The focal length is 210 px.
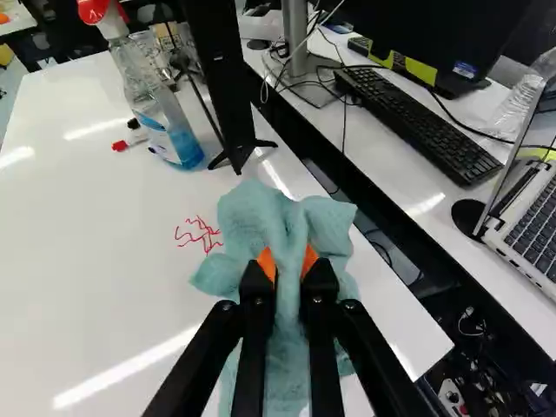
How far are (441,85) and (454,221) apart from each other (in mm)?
431

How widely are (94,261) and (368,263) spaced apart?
42.7 centimetres

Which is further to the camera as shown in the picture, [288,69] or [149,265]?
[288,69]

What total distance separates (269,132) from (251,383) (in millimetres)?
478

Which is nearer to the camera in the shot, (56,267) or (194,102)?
(56,267)

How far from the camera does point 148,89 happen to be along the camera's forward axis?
0.30 metres

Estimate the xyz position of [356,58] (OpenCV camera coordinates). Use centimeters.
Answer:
(22.8, -51.2, 66.6)

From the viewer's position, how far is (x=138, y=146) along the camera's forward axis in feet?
1.51

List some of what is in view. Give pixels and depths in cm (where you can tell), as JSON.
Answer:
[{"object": "spray bottle", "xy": [169, 130], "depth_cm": 34.3}, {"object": "green towel", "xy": [248, 218]}, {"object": "keyboard", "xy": [417, 126], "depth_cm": 44.3}]

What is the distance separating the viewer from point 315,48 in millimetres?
700

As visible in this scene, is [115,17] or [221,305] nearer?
[221,305]

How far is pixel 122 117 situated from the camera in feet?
1.68

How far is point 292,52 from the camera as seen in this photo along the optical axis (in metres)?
0.53

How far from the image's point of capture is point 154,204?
0.38 metres

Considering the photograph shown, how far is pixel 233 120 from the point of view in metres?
0.29

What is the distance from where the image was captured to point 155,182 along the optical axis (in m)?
0.41

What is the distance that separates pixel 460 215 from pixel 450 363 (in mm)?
733

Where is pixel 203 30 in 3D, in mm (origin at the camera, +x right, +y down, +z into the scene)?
(-81, -183, 201)
